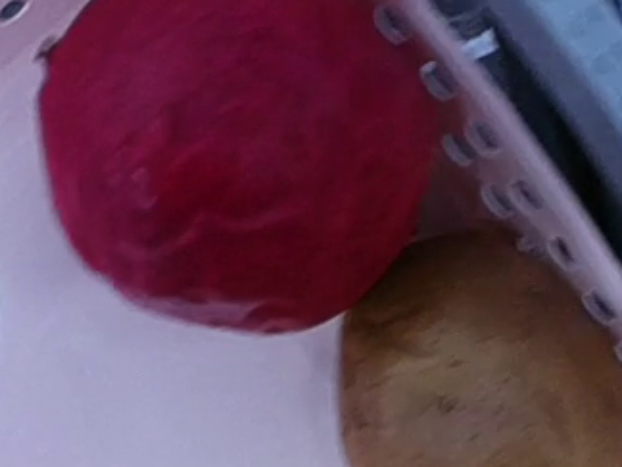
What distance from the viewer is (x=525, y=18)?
8.7cm

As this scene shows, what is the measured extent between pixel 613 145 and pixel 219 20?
2.38 inches

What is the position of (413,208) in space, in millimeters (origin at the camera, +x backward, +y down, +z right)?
(-116, -4, 18)

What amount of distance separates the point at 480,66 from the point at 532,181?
0.081 feet

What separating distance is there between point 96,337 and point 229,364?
0.113 feet

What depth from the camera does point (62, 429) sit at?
0.160m

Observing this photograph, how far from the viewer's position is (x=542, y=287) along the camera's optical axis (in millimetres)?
128

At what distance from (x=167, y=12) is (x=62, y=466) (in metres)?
0.125

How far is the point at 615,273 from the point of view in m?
0.116

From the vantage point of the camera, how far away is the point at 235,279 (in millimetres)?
101

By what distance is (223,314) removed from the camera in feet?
0.355

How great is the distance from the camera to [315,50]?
0.094 meters

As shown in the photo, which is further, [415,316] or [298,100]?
[415,316]

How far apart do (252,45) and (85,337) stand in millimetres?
99

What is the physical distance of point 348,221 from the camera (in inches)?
4.08

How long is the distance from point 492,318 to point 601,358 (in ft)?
0.097

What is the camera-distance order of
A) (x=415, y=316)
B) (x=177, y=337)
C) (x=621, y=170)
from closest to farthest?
(x=621, y=170), (x=415, y=316), (x=177, y=337)

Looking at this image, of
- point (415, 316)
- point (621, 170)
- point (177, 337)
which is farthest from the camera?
point (177, 337)

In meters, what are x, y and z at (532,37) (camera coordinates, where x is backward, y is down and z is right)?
(-0.090, -0.029, 0.032)

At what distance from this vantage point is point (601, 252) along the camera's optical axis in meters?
0.117

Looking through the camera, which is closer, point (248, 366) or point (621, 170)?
point (621, 170)

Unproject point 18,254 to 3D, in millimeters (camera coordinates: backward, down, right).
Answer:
(-158, 5, -75)
